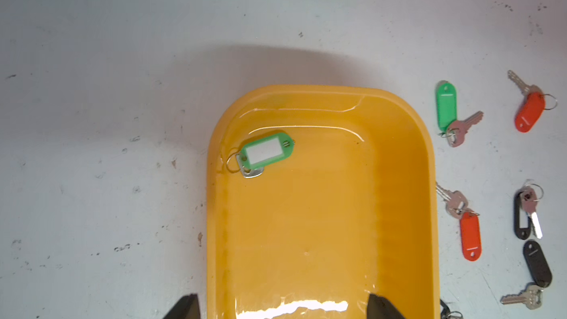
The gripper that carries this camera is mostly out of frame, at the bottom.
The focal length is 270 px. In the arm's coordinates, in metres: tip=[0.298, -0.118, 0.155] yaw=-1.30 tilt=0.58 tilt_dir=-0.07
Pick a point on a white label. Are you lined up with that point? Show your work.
White label: pixel (268, 150)
Spot straight below the gripper: (246, 236)
Gap right in the picture ≈ 0.018 m
Gap up in the picture ≈ 0.069 m
Picture right, in the arm's axes = (cos(yaw), sin(yaw)) = (cos(-1.30), sin(-1.30)) = (0.267, -0.964)
Picture up, in the arm's axes = (-sin(yaw), cos(yaw)) = (0.964, 0.267)
Move = gap right × picture right + gap up × picture up = 0.018 × (0.267, -0.964) + 0.069 × (0.964, 0.267) = (0.071, 0.001) m
Goal = tip + move = (0.298, -0.118) + (0.071, 0.001) = (0.369, -0.117) m
Length of the move = √(0.071² + 0.001²) = 0.071 m
Lined up (within 0.02 m)? 0.071 ≥ 0.02, so no
